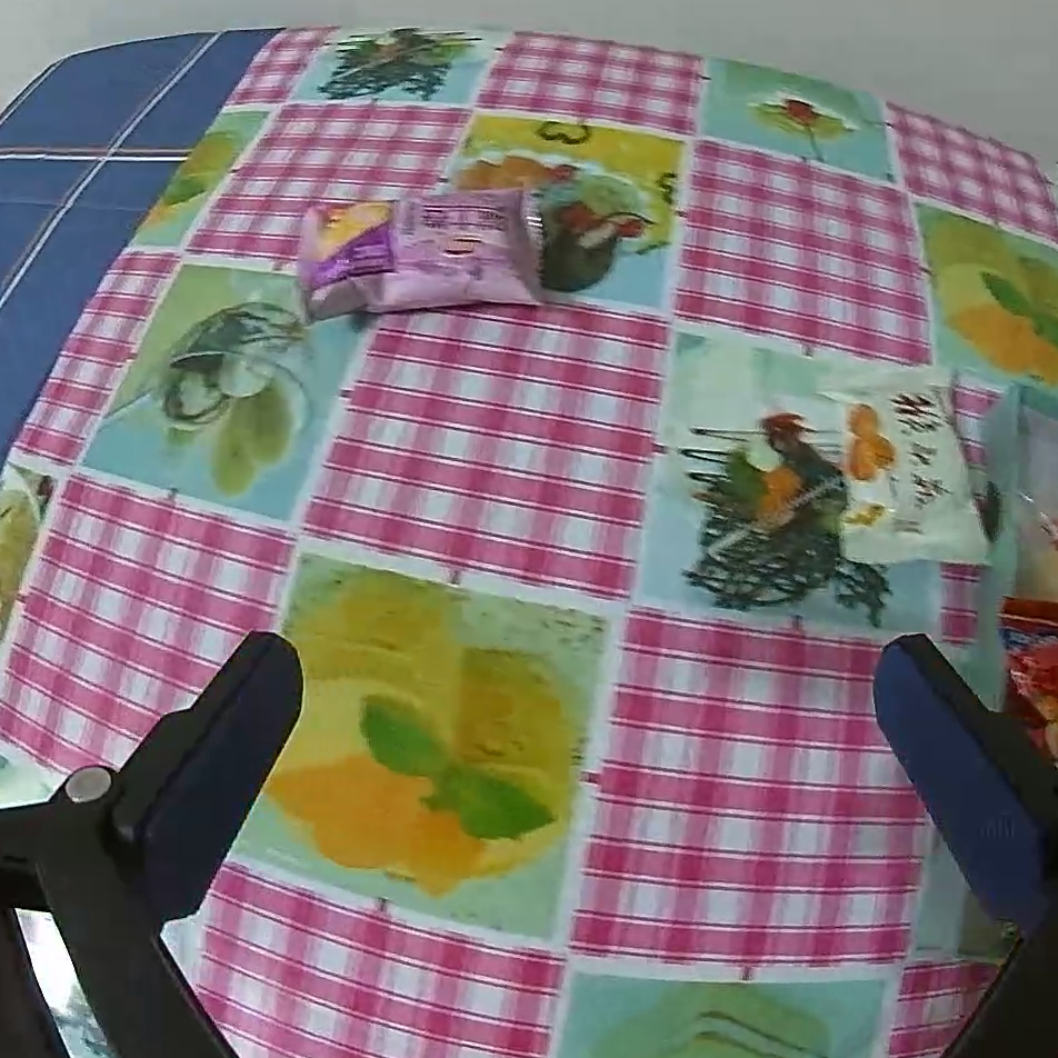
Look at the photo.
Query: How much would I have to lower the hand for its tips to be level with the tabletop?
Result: around 9.8 cm
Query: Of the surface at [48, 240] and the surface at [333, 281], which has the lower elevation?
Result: the surface at [48, 240]
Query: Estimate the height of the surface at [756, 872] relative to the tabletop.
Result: around 0.0 cm
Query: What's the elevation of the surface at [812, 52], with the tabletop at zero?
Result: around 2.0 cm
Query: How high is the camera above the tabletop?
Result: around 23.0 cm
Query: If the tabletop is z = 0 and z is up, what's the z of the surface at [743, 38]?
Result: around 1.8 cm
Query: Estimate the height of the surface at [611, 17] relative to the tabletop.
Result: around 1.8 cm
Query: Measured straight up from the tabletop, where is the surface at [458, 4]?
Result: around 1.8 cm
